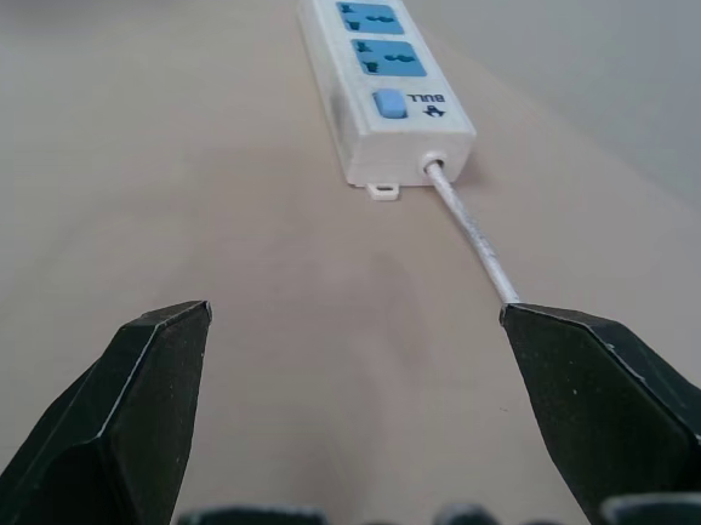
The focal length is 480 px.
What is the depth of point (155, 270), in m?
0.179
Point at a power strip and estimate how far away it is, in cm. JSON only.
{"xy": [399, 121], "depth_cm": 21.4}
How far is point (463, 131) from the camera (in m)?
0.218
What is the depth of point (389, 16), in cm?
26.9
